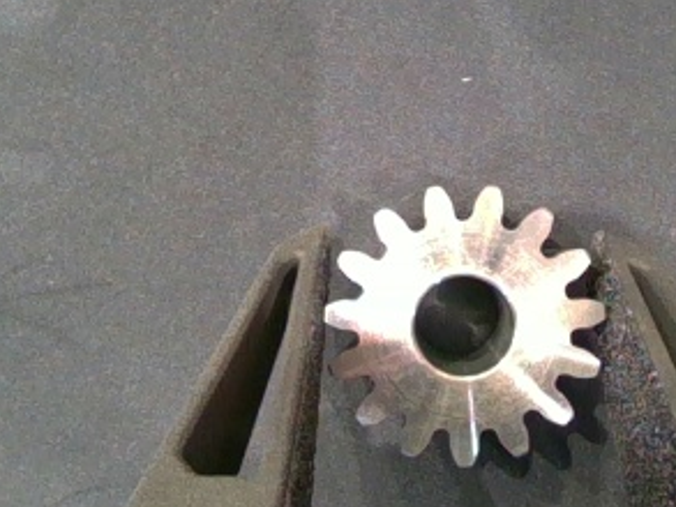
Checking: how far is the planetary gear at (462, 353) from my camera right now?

12.4 cm.

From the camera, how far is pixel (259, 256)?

14.1 cm.

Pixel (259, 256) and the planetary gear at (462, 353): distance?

4.3 cm.

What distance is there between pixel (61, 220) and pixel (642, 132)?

11.0 cm.

